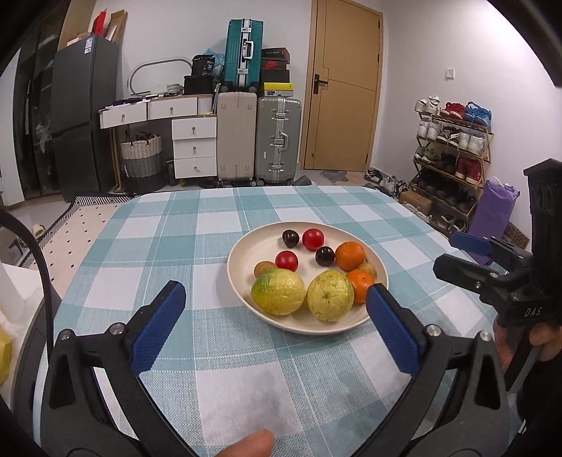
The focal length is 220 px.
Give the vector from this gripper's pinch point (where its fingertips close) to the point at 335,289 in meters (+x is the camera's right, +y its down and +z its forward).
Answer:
(0.064, 0.038, 0.085)

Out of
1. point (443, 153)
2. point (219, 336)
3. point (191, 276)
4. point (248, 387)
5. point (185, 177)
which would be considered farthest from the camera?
point (185, 177)

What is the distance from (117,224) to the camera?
14.99 inches

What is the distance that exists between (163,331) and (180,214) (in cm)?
38.9

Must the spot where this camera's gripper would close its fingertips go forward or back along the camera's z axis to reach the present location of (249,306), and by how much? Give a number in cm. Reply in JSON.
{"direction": "forward", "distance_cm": 8.4}

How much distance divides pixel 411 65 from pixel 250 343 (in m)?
3.170

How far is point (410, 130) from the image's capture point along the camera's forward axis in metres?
2.155

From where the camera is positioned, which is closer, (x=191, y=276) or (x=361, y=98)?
(x=191, y=276)

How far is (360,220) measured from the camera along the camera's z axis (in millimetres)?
464

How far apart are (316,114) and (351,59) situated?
99.9 centimetres

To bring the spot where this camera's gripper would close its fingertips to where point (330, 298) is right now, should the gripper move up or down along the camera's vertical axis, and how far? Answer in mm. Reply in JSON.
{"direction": "down", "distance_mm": 47}

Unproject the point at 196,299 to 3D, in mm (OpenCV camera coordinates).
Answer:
(-101, 101, 252)

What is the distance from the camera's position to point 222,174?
6.918ft

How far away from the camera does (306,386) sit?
16.3 cm

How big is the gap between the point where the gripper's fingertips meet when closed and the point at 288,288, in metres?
0.098

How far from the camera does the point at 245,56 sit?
1516 mm

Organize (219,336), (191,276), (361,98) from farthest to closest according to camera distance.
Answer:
(361,98) → (191,276) → (219,336)

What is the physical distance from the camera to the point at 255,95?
69.51 inches

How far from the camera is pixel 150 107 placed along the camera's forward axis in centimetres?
151.2

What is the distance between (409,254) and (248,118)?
1.903m

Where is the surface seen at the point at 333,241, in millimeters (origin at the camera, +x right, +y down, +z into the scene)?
(101, 37, 366)

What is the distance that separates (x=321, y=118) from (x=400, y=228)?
259.5 centimetres

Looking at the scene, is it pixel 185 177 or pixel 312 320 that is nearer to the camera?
pixel 312 320

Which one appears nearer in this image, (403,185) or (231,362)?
(231,362)

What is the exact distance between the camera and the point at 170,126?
177.7cm

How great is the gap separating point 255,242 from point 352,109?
9.815 ft

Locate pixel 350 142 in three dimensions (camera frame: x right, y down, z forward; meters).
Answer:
(1.093, -1.143, 2.882)
